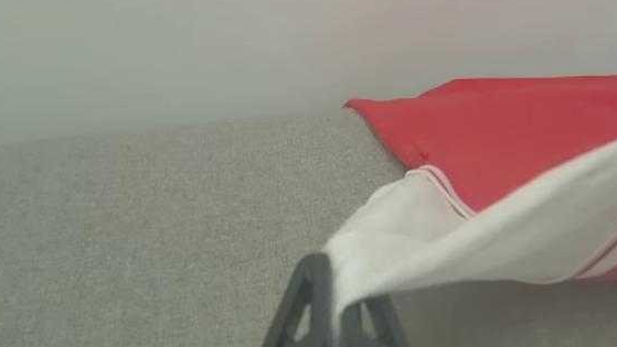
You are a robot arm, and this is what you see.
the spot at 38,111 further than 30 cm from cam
yes
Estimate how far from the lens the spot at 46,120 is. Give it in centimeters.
55.7 cm
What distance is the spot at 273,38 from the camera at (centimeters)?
52.7 cm
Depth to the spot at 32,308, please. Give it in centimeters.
24.7 cm
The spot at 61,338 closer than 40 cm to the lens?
yes
